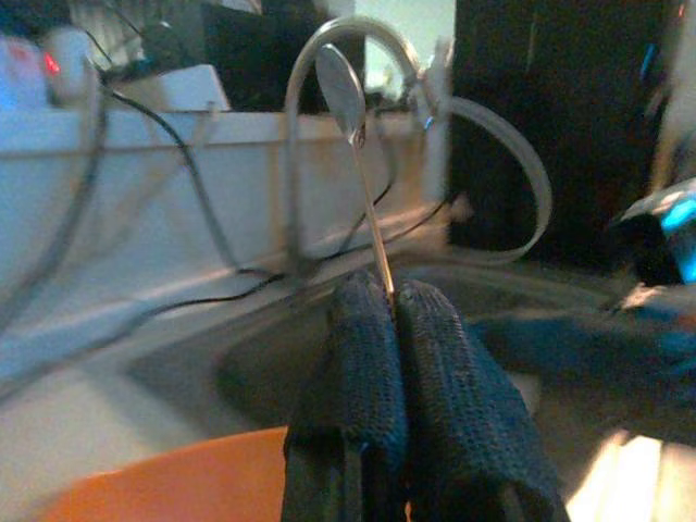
> Okay, the point at (160, 390) versus the point at (437, 170): which one's closer to the camera?
I'd say the point at (160, 390).
> Okay, the point at (291, 150) versus the point at (152, 189): which one's closer to the camera?
I'd say the point at (152, 189).
> Okay, the point at (184, 401) versus the point at (430, 162): which one's closer to the camera?
I'd say the point at (184, 401).
> Checking: how far is the point at (178, 271) from my camera right now?
About 51.5 centimeters.
> Let me check the distance from the point at (184, 401) to the point at (430, 162).
It's about 60.5 centimeters.
